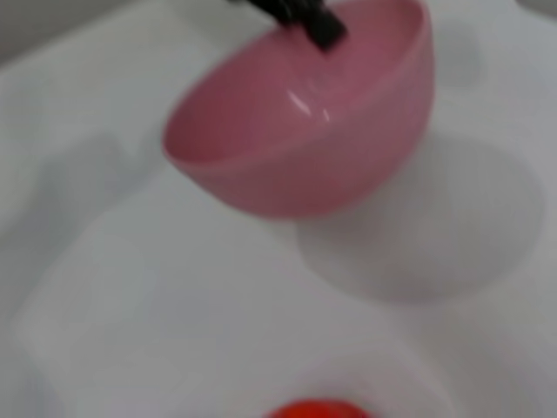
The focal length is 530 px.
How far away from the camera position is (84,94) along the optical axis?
57.6cm

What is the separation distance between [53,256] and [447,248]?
29.5 centimetres

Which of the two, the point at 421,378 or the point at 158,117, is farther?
the point at 158,117

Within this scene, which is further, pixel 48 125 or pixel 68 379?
pixel 48 125

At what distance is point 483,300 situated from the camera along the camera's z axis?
29.9 centimetres

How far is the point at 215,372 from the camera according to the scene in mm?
312

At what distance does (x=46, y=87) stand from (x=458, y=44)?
0.45 metres

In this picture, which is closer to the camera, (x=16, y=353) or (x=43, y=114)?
(x=16, y=353)

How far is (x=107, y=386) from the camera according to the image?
325 mm

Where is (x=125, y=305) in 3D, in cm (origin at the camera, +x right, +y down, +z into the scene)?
(-10.9, 6.5, 36.3)

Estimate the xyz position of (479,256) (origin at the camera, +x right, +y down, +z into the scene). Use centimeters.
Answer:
(11.6, 2.8, 31.7)

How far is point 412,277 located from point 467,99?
16.8 cm

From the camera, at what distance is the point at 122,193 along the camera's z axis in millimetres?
444

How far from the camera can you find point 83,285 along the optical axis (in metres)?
0.39

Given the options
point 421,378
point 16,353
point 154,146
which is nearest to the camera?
point 421,378

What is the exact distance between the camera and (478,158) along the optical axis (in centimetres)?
36.7

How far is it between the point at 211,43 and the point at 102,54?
14.5 centimetres

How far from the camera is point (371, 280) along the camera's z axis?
0.33 m

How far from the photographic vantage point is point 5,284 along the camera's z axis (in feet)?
1.34

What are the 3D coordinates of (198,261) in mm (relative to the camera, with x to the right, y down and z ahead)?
(-60, 36, 372)

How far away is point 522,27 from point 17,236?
45.9 centimetres

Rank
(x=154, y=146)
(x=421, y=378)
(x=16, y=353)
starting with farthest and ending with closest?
(x=154, y=146) > (x=16, y=353) > (x=421, y=378)

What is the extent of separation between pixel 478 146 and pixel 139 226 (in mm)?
259
